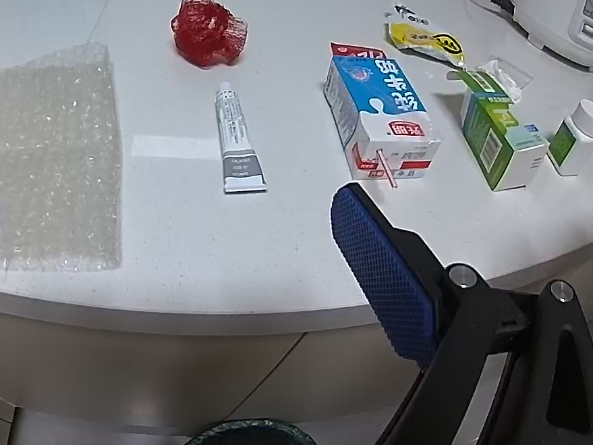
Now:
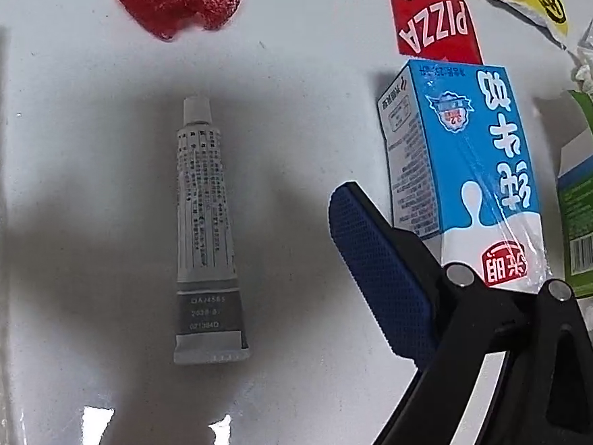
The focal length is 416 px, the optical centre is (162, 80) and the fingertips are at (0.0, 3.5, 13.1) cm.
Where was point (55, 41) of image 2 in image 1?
[141, 69]
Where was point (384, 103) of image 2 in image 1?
[327, 89]
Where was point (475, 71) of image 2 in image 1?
[373, 60]
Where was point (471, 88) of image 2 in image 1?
[370, 65]
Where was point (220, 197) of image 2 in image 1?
[242, 118]
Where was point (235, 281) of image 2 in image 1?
[254, 151]
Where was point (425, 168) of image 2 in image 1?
[347, 97]
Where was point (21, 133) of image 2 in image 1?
[125, 106]
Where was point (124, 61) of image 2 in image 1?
[183, 77]
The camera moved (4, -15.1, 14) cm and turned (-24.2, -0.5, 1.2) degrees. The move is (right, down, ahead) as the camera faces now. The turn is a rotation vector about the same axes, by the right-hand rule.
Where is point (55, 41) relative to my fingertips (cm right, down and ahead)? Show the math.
Same point in image 1: (141, 69)
Lens distortion: small
With the camera's turn undone = (141, 69) rotated by (24.2, 0.5, -1.2) degrees = (140, -120)
Parallax in y = -120 - 41 = -161 px
Pixels from centre = -120 - 80 = -200 px
Depth = (focal length * move down - pixels from centre * move ahead) / parallax = (416 * (-15.1) - (-200) * 14) / (-161) = (-6281.6 - (-2800)) / (-161) = -3481.6 / (-161) = 21.6 cm
Right of the camera: about -5.7 cm
Down from the camera: about -2.1 cm
From the fingertips = (right, down, depth) - fingertips = (-5.7, -2.1, 21.6) - (0.0, 3.5, 13.1) = (-5.7, -5.6, 8.5) cm
Is that point where the fingertips would close? no
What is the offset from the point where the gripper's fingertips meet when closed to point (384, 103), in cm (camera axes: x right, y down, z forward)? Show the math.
Same point in image 1: (327, 89)
Lens distortion: large, but it has little effect on this depth
With the camera's turn undone = (327, 89) rotated by (24.2, 0.5, -1.2) degrees = (344, -101)
Parallax in y = -101 - 103 = -204 px
Pixels from centre = -101 - 80 = -181 px
Depth = (focal length * move down - pixels from centre * move ahead) / parallax = (416 * (-15.1) - (-181) * 14) / (-204) = (-6281.6 - (-2534)) / (-204) = -3747.6 / (-204) = 18.4 cm
Right of the camera: about 11.0 cm
Down from the camera: about 1.1 cm
From the fingertips = (right, down, depth) - fingertips = (11.0, 1.1, 18.4) - (0.0, 3.5, 13.1) = (11.0, -2.4, 5.3) cm
Is that point where the fingertips would close? no
